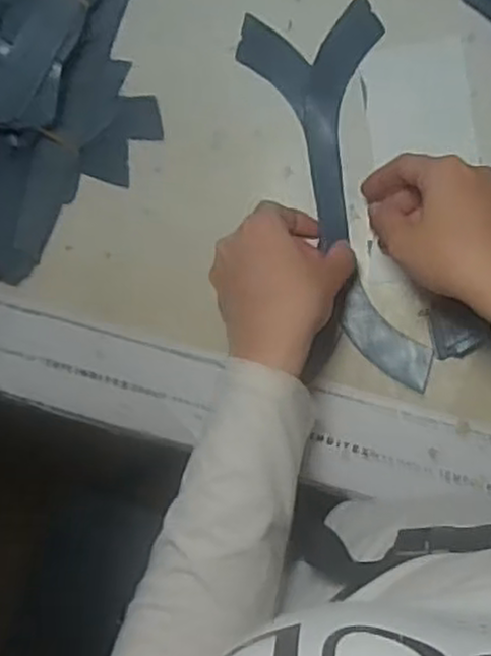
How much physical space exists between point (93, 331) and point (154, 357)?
4.5 centimetres

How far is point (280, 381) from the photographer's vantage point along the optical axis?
380 mm

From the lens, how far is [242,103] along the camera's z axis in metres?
0.50

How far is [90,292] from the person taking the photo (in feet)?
1.71

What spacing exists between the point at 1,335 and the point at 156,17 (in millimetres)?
236

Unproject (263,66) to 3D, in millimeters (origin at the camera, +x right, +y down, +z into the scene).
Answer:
(15, -169, 501)

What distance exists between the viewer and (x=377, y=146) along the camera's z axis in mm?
479

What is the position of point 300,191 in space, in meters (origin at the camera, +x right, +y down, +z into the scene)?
(0.037, -0.087, 0.487)

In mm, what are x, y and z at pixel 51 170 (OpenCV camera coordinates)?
(-123, -101, 517)

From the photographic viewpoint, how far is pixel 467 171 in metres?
0.38

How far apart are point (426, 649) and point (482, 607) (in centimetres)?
5.5

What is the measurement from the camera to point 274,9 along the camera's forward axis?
503mm

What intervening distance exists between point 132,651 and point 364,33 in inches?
15.46

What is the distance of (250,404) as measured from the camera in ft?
1.25

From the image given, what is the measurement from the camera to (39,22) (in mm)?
484

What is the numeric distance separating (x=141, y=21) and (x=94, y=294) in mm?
183

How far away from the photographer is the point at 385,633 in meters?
0.20

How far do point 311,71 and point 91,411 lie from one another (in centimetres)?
26.7
